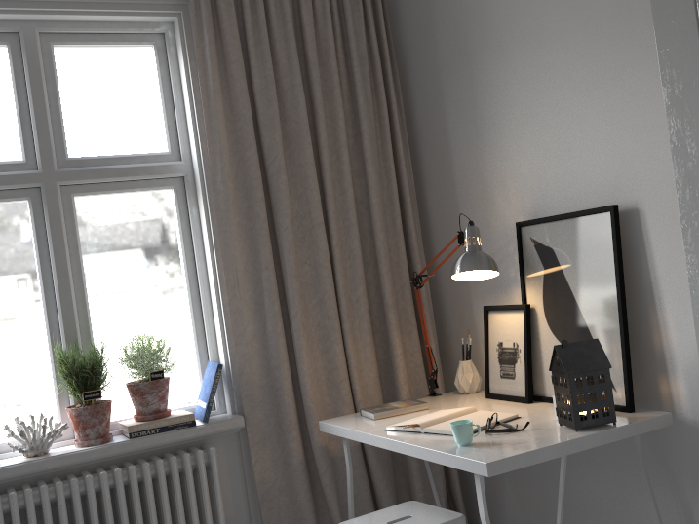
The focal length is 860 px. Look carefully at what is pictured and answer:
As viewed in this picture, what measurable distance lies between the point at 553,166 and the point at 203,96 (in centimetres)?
132

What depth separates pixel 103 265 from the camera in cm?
326

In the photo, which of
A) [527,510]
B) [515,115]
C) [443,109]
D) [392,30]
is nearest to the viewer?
[515,115]

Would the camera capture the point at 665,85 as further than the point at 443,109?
No

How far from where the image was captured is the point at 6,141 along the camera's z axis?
3153 millimetres

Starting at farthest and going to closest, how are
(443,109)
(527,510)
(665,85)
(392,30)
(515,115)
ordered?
(392,30), (443,109), (527,510), (515,115), (665,85)

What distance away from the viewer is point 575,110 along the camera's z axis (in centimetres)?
269

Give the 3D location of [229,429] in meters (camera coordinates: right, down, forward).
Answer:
(-0.44, 0.62, 3.20)

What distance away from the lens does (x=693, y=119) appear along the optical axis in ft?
6.87

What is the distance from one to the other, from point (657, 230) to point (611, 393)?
487 millimetres

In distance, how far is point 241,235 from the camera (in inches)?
129

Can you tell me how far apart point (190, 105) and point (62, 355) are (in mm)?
1032

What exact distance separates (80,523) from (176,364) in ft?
2.23

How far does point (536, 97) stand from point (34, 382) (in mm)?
2017

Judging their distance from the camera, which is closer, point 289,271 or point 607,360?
point 607,360

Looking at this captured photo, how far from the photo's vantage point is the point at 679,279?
2.38 metres

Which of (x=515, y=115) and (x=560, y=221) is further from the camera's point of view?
(x=515, y=115)

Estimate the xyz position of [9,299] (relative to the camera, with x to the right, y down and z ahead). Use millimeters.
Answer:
(-1200, 133, 3121)

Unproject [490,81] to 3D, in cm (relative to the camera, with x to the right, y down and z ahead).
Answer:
(51, -65, 308)

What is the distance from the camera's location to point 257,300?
3278 mm

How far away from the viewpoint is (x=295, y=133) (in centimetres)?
336

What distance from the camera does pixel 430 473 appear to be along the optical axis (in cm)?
311

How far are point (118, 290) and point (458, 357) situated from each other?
1357 millimetres
